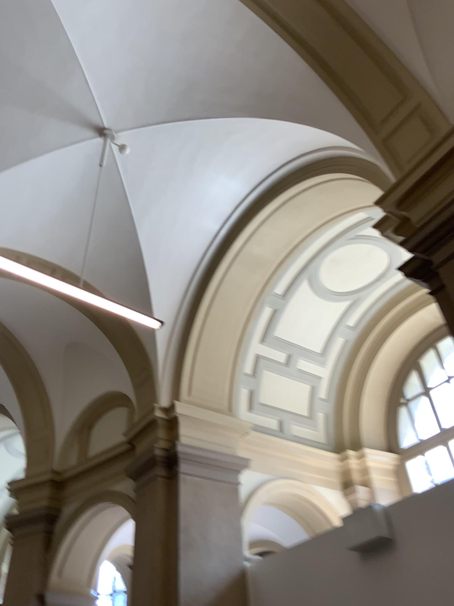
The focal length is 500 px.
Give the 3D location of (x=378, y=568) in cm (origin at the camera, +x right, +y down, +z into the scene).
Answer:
(123, 217, 410)

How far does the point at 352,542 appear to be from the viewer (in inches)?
169

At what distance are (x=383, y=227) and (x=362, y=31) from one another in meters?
1.65

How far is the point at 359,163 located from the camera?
4.48 meters

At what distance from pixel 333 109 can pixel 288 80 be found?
20.9 inches

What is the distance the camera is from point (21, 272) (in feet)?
12.3

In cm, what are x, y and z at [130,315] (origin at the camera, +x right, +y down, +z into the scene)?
(-81, 11, 416)

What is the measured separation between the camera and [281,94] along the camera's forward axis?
4.68 metres

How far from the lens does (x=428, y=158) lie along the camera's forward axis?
11.6 ft

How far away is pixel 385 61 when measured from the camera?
158 inches

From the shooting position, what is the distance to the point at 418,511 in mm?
4012

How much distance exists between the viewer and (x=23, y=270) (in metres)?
3.79

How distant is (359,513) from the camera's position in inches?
174

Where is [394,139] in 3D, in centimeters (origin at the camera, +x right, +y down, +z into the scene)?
(132, -128, 398)
